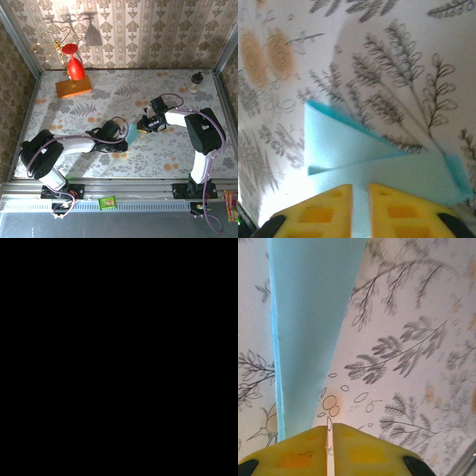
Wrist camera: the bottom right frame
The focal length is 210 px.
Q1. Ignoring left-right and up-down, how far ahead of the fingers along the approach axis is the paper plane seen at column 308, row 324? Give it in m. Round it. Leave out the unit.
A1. 0.03

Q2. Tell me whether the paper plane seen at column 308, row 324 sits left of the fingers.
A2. Yes

